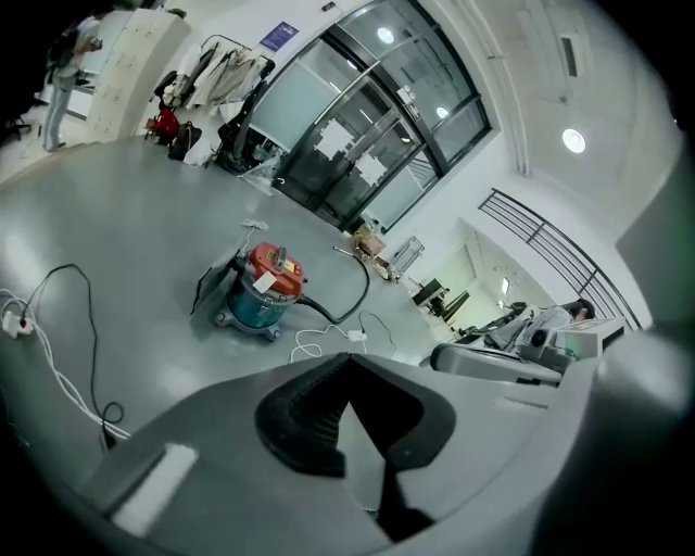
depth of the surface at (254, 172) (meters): 1.94
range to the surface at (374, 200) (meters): 3.36
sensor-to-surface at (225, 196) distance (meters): 1.40
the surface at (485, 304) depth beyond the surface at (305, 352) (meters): 5.69
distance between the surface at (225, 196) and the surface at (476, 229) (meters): 4.97
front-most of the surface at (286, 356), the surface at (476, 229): surface at (286, 356)
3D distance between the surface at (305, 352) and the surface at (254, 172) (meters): 2.45
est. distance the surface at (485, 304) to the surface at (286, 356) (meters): 9.34
